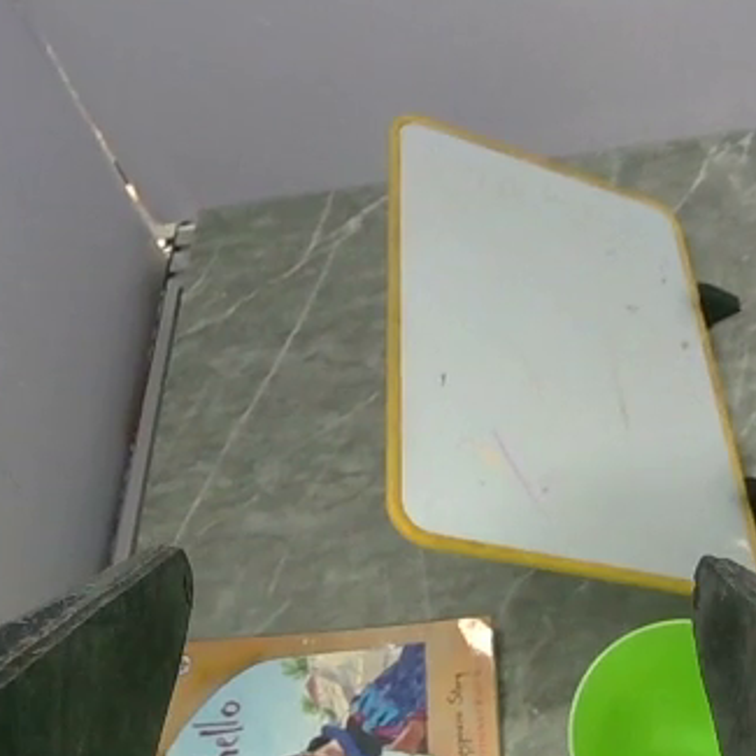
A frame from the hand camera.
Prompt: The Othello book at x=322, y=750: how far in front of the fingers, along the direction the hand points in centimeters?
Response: 11.2

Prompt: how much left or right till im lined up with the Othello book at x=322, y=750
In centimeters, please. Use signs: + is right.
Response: -6.9

